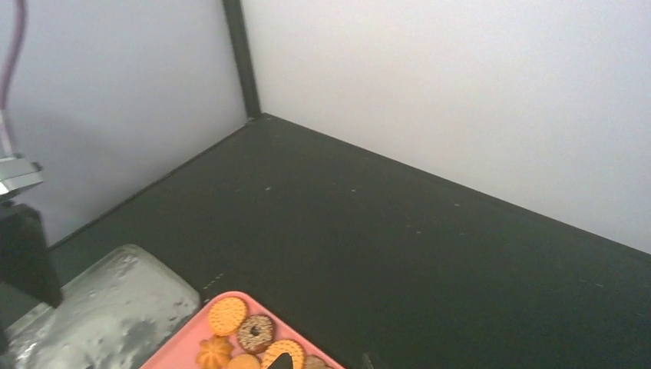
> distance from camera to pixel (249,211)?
About 55.1 cm from the camera.
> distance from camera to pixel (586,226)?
About 49.1 cm from the camera.
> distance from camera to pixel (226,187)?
About 59.6 cm from the camera.
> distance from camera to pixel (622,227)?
About 46.1 cm from the camera.
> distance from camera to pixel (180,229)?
About 52.5 cm from the camera.
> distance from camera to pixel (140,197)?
About 58.7 cm from the camera.
